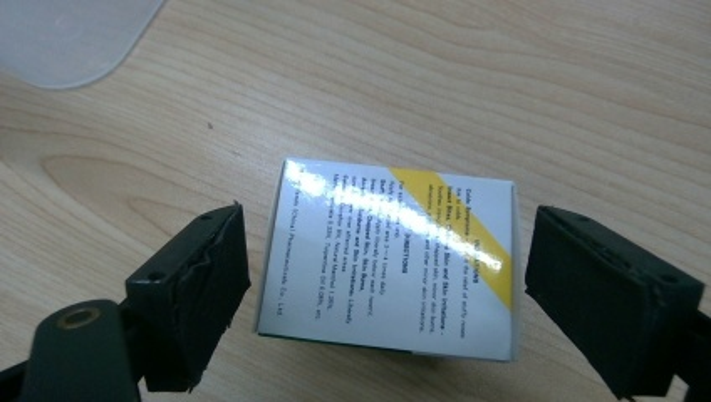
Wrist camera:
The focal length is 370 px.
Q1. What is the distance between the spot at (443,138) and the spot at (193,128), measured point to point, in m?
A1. 0.100 metres

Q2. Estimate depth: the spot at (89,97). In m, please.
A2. 0.148 metres

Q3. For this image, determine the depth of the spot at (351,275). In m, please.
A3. 0.089 metres

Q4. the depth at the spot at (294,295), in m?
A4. 0.088 metres

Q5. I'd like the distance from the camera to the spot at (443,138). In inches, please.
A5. 5.8 inches

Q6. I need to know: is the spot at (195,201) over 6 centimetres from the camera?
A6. yes

